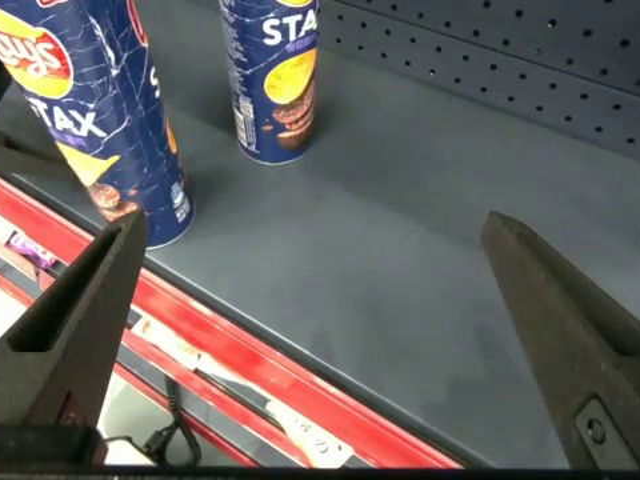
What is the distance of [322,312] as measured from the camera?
11.37 inches

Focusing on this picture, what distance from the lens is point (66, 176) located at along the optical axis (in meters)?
0.342

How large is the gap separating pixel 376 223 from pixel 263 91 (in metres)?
0.126

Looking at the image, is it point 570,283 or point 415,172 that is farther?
point 415,172

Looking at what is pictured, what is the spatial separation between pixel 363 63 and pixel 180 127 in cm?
19.3

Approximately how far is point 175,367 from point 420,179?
51.1 cm

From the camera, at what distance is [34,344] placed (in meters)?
0.075

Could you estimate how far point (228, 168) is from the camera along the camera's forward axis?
35.3 centimetres

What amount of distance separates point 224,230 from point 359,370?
0.138 metres

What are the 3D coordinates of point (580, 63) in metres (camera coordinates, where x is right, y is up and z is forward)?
(0.200, 0.137, 0.357)

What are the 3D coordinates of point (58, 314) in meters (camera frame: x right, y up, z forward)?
(-0.051, -0.015, 0.081)

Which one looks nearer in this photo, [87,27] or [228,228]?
[87,27]

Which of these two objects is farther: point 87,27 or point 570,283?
point 87,27

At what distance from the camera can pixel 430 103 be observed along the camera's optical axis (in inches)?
16.32

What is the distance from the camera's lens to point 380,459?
0.268m

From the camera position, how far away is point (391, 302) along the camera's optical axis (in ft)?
0.977

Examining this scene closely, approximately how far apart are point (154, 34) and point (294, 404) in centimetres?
40.6

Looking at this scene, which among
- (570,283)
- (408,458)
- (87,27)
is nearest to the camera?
(570,283)

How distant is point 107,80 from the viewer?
0.595ft

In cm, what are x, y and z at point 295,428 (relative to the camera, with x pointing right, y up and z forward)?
(-3.6, -26.7, 61.7)

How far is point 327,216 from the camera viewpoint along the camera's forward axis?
33.2 cm

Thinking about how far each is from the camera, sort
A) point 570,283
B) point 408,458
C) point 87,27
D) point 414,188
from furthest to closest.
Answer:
point 414,188
point 408,458
point 87,27
point 570,283

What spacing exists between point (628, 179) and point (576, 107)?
7.2 cm
